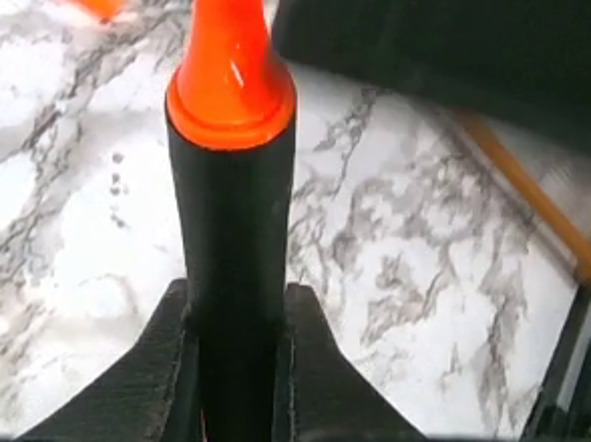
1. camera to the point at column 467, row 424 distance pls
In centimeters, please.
Roughly 45 cm.
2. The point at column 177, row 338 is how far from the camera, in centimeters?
The depth is 11 cm.
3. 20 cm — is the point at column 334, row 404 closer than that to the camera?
yes
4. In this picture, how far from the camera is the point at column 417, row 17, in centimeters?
Somewhere near 8 cm.
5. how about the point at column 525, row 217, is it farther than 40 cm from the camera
yes
